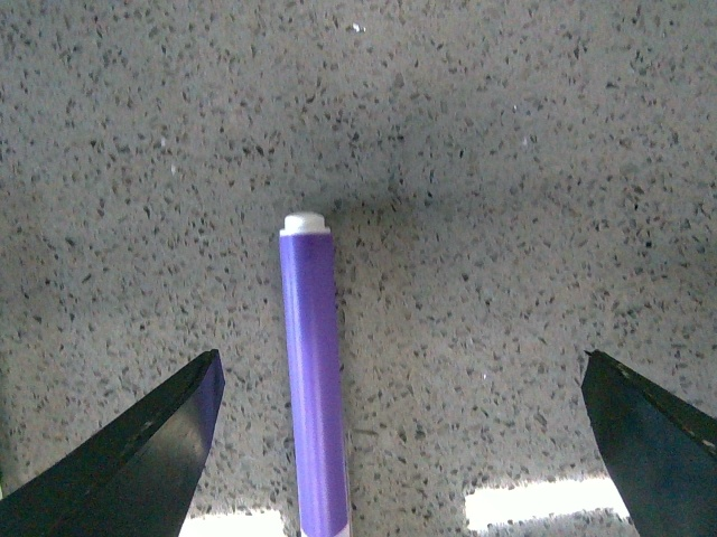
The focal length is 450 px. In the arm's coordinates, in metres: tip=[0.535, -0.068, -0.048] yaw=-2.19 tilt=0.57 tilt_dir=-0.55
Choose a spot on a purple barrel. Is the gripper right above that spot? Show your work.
Purple barrel: pixel (313, 393)
Spot straight below the gripper: (390, 347)
Gap right in the image ≈ -0.023 m
Gap up in the image ≈ -0.013 m
Image right, in the arm's axes = (cos(yaw), sin(yaw)) = (cos(-2.19), sin(-2.19)) = (-0.580, -0.814)
Image up, in the arm's axes = (-sin(yaw), cos(yaw)) = (0.814, -0.580)
Move = gap right · image right + gap up · image up = -0.023 · (-0.580, -0.814) + (-0.013) · (0.814, -0.580) = (0.003, 0.026) m
New position = tip + move = (0.535, -0.068) + (0.003, 0.026) = (0.538, -0.042) m
Distance to move = √(0.003² + 0.026²) = 0.026 m
Lined up (within 0.02 m)? 0.026 ≥ 0.02, so no
